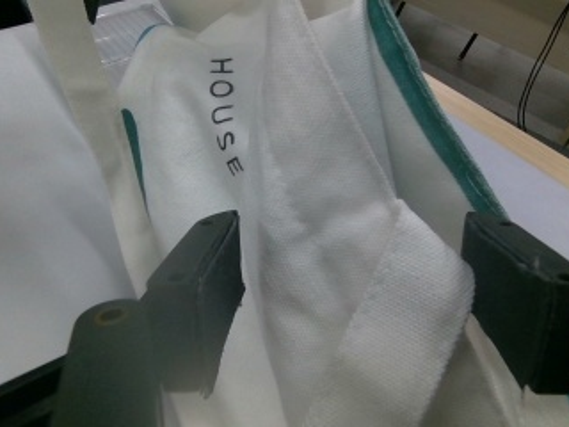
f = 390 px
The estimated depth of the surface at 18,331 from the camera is 10.7 in.
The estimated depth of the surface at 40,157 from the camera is 14.6 in.
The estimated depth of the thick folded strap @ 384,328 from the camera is 3.5 in.
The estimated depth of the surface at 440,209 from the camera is 4.8 in.
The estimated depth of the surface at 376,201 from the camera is 4.3 in.
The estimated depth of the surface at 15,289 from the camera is 11.4 in.
